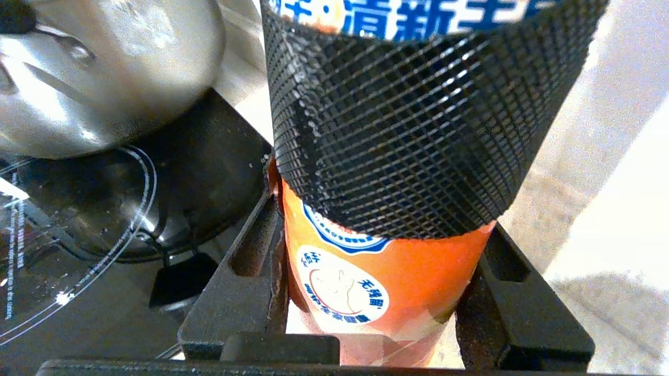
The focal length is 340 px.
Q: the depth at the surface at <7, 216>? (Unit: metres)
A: 0.235 metres
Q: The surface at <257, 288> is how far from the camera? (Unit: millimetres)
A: 78 millimetres
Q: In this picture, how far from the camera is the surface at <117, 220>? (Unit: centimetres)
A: 22.9 centimetres
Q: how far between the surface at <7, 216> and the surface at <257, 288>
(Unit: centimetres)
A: 26.3 centimetres
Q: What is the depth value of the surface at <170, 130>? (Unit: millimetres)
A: 296 millimetres
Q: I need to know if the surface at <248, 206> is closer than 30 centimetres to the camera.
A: yes
